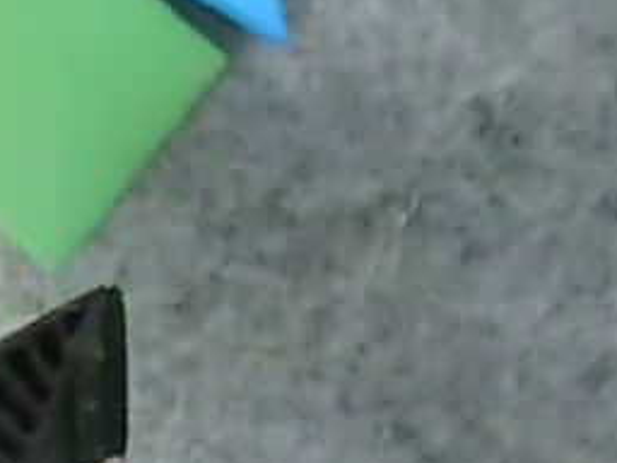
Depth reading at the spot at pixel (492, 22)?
~0.150 m
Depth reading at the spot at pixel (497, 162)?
~0.154 m
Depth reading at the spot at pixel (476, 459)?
~0.160 m
